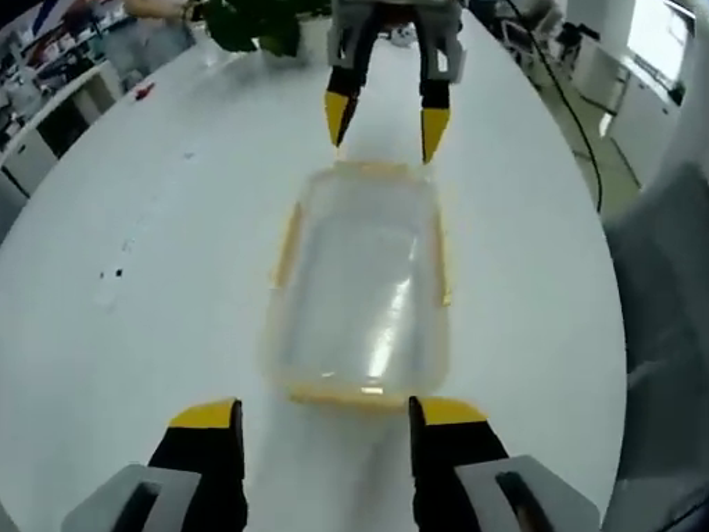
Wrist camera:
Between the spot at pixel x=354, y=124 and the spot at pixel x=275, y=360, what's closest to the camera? Closer: the spot at pixel x=275, y=360
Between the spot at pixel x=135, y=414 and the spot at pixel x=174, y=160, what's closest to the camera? Closer: the spot at pixel x=135, y=414
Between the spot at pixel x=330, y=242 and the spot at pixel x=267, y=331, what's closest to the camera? Closer: the spot at pixel x=267, y=331
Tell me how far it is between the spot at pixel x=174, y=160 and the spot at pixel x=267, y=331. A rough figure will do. 13 in
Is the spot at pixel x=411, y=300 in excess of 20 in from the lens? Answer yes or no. no
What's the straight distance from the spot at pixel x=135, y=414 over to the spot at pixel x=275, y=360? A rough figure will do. I'd say 6 in.
